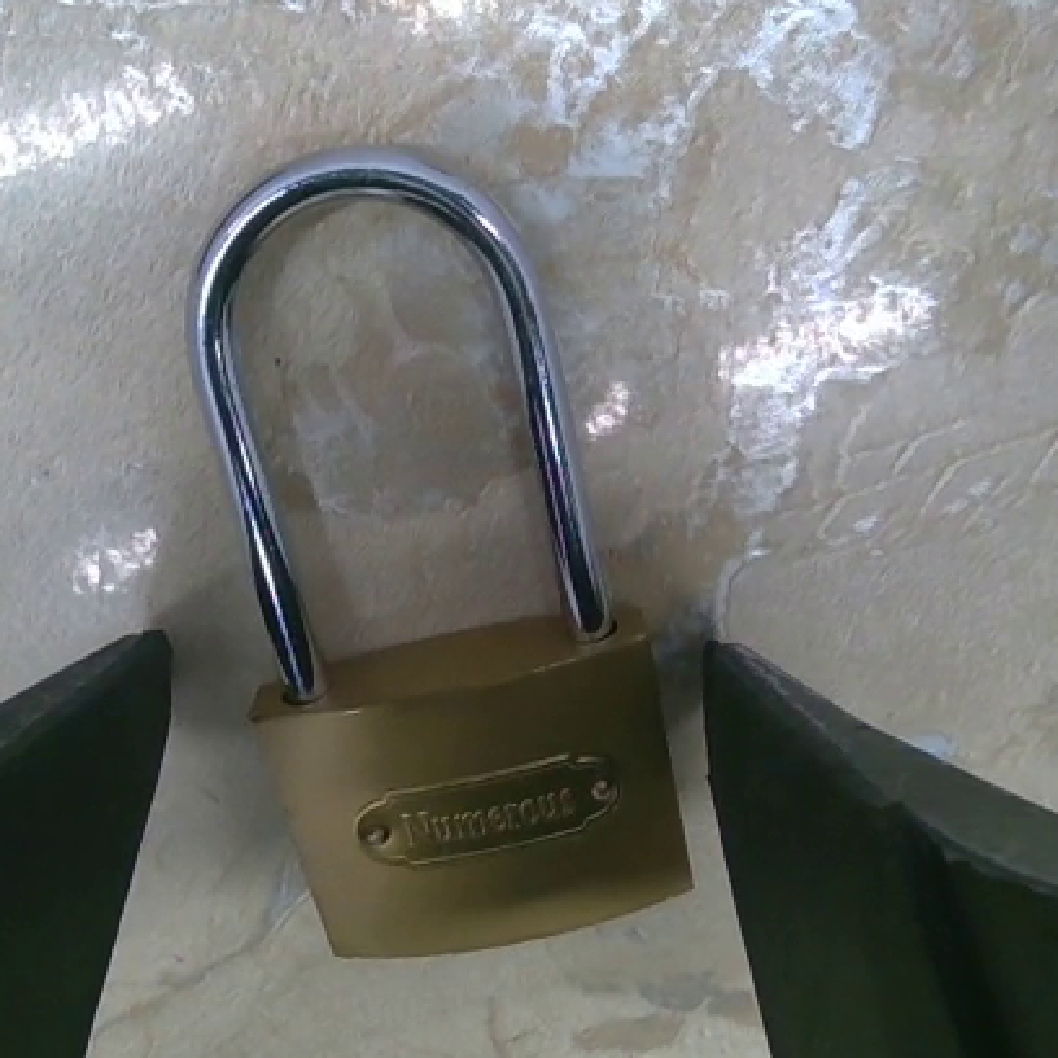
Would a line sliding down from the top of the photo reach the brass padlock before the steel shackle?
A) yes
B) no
B) no

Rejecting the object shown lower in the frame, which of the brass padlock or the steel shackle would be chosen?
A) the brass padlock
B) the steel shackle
B) the steel shackle

